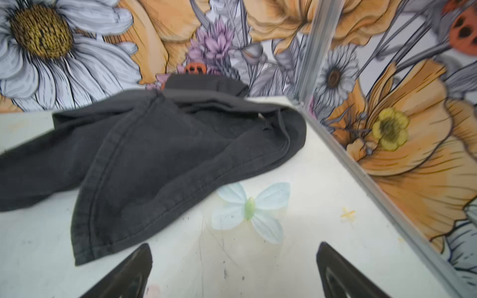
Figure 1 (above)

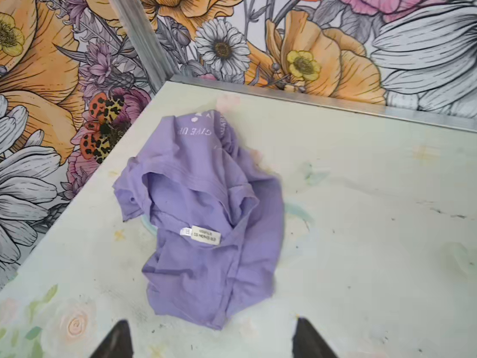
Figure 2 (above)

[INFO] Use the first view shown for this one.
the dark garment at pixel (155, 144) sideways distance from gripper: left: 3.9 inches
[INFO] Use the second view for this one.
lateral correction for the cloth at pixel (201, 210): left
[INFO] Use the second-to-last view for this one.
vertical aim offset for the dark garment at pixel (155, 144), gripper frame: up: 0.2 inches
